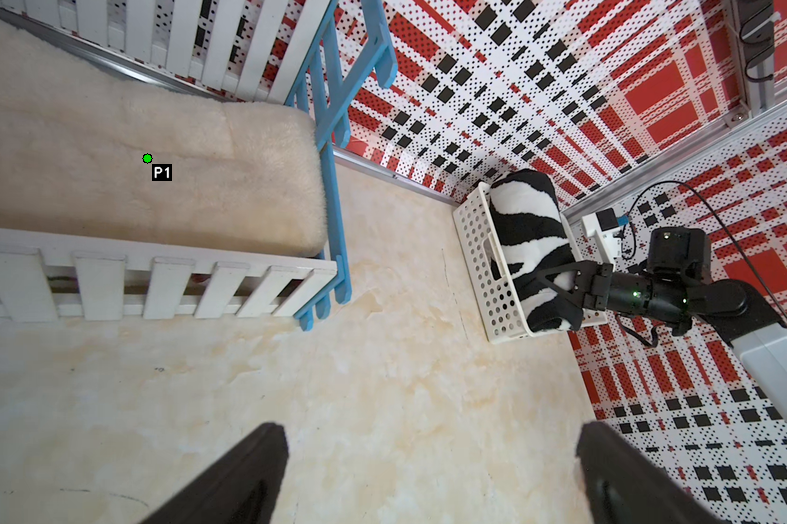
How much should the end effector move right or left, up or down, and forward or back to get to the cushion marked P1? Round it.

left 20 centimeters, then up 5 centimeters, then forward 17 centimeters

